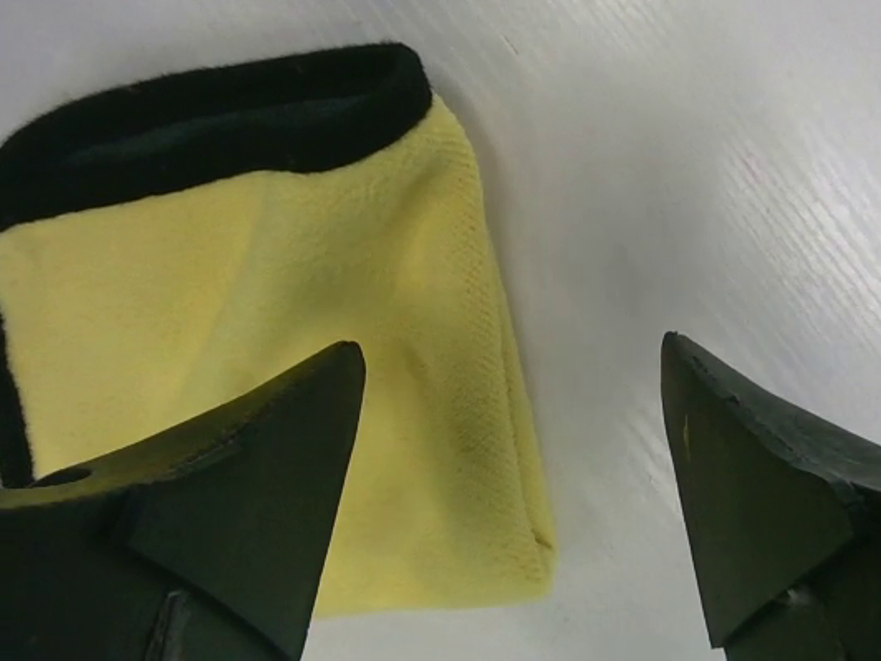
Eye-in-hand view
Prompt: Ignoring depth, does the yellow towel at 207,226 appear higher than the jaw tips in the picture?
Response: yes

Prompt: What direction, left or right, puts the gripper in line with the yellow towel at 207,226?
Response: left

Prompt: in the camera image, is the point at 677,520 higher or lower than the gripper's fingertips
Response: lower

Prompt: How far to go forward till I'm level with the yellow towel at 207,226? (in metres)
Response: about 0.032 m

